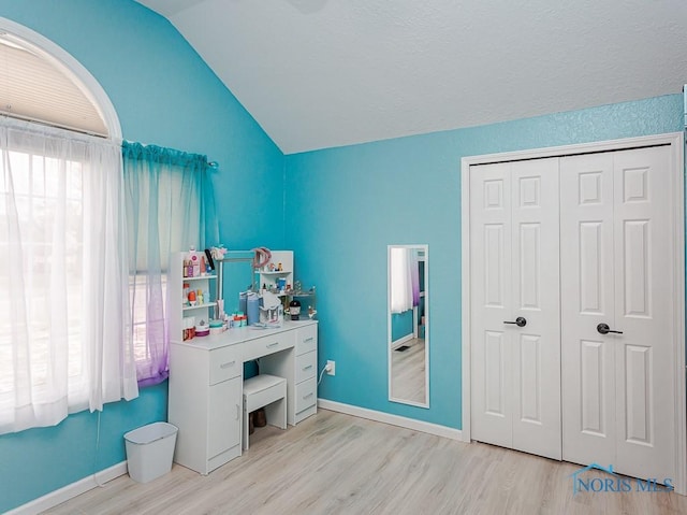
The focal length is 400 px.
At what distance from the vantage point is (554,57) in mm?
2422

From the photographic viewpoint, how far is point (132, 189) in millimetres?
2588

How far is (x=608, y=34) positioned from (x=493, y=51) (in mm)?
602

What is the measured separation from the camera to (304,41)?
280cm

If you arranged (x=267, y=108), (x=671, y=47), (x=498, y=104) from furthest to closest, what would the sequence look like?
(x=267, y=108)
(x=498, y=104)
(x=671, y=47)

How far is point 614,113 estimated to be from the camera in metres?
2.56

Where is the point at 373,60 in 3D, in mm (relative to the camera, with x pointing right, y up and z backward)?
(205, 1365, -2787)

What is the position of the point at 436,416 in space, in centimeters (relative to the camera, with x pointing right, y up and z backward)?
(73, -125, -317)

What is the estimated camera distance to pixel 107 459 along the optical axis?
2.50m

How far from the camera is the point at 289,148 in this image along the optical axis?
12.8 ft

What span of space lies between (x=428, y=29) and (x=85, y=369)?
2896 mm

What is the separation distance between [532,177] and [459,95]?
777mm

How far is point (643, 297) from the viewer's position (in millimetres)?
2500

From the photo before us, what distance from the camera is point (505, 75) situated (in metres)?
2.61

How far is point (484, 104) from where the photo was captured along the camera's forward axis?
112 inches

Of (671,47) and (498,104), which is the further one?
(498,104)

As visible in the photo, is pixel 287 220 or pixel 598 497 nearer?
pixel 598 497

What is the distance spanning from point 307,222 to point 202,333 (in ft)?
4.89

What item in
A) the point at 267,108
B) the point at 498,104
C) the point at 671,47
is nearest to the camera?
the point at 671,47

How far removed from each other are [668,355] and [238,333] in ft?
9.20

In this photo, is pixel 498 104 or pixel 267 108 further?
pixel 267 108

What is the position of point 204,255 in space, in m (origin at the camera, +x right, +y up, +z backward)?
(-1.03, 0.02, -2.98)

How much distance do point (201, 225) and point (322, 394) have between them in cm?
189
